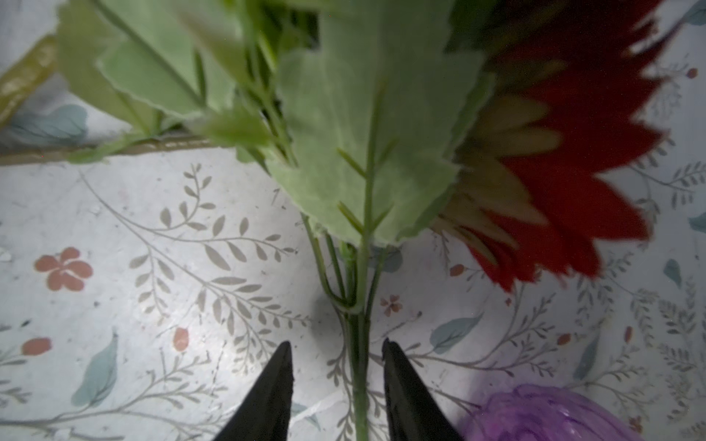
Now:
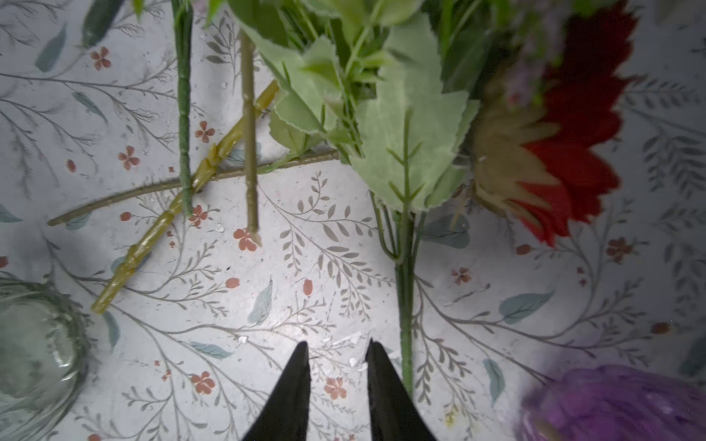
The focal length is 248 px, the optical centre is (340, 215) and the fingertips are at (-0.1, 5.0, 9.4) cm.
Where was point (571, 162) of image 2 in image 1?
[570, 195]
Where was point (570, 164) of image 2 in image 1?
[567, 198]
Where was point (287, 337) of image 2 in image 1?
[147, 417]
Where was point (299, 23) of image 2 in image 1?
out of view
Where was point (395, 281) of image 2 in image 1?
[312, 319]
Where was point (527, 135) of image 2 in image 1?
[512, 144]
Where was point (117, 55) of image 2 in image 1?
out of view
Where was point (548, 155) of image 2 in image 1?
[536, 179]
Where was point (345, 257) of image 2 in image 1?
[241, 291]
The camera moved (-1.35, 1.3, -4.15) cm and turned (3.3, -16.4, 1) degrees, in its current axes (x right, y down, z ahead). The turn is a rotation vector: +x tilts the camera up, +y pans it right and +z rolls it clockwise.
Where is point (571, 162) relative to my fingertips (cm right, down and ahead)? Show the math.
In image 1: (570, 195)
Lens distortion: small
Corrected for the turn = (570, 195) rotated by (-3.3, 16.4, -1) degrees = (754, 197)
Disparity in x = 754 - 571 = 183 px
Pixels from centre = 754 - 340 = 414 px
Depth = (focal length × move right - pixels from centre × move ahead) / disparity = (248 × (-1.35) - 414 × (-4.15)) / 183 = (-334.8 - (-1718.1)) / 183 = 1383.3 / 183 = 7.6 cm
Right of the camera = (x - centre x) × depth / focal length = (571 - 340) × 7.6 / 248 = 7.1 cm
Down from the camera = (y - centre y) × depth / focal length = (162 - 215) × 7.6 / 248 = -1.6 cm
Offset = (right, down, depth) - fingertips = (7.1, -1.6, 7.6) - (-0.1, 5.0, 9.4) = (7.2, -6.6, -1.8) cm
Would closing now pinch that exact spot? no
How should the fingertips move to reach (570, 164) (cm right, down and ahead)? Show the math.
In image 1: (567, 198)
Lens distortion: small
Corrected for the turn = (567, 198) rotated by (-3.3, 16.4, -1) degrees = (749, 202)
Disparity in x = 749 - 570 = 179 px
Pixels from centre = 749 - 340 = 409 px
Depth = (focal length × move right - pixels from centre × move ahead) / disparity = (248 × (-1.35) - 409 × (-4.15)) / 179 = (-334.8 - (-1697.35)) / 179 = 1362.55 / 179 = 7.6 cm
Right of the camera ≈ 7.1 cm
Down from the camera ≈ -1.4 cm
Offset = (right, down, depth) - fingertips = (7.1, -1.4, 7.6) - (-0.1, 5.0, 9.4) = (7.2, -6.4, -1.8) cm
Would closing now pinch that exact spot? no
